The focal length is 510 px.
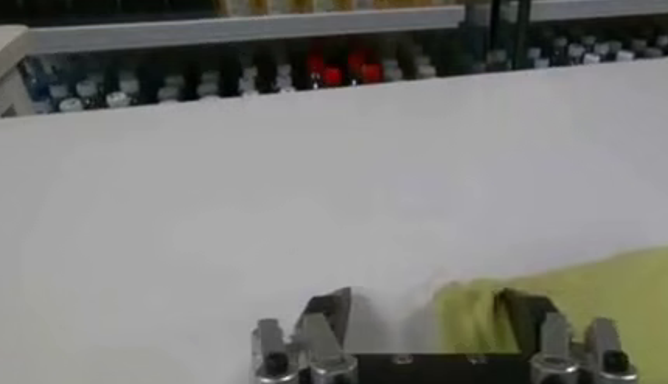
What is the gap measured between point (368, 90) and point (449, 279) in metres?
0.226

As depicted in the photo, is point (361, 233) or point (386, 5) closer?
point (361, 233)

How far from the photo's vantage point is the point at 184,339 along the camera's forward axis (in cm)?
23.0

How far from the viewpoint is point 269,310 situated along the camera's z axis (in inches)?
9.46

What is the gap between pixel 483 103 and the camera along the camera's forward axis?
0.403 meters

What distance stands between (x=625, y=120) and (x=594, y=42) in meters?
0.861

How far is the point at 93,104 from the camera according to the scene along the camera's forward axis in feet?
3.080

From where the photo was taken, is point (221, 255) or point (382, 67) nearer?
point (221, 255)

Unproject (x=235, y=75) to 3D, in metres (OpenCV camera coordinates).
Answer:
(-0.198, -0.238, 1.073)

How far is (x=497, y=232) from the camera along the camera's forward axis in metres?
0.272

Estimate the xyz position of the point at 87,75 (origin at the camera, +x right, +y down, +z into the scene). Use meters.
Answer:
(-0.462, -0.221, 1.028)

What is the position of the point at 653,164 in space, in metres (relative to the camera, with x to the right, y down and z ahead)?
(0.215, -0.019, 0.318)

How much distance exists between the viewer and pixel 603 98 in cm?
40.0

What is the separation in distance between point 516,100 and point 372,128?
12.9 cm

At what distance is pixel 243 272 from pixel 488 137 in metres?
0.199

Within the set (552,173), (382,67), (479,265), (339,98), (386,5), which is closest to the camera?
(479,265)

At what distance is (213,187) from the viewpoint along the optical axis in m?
0.327

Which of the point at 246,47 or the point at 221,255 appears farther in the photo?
the point at 246,47

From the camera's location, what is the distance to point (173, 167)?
348 millimetres

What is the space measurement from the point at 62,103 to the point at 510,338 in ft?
2.977

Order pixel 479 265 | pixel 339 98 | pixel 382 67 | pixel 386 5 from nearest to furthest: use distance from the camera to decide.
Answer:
pixel 479 265 < pixel 339 98 < pixel 386 5 < pixel 382 67

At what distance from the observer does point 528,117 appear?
1.244 ft

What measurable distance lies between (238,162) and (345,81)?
0.694 metres
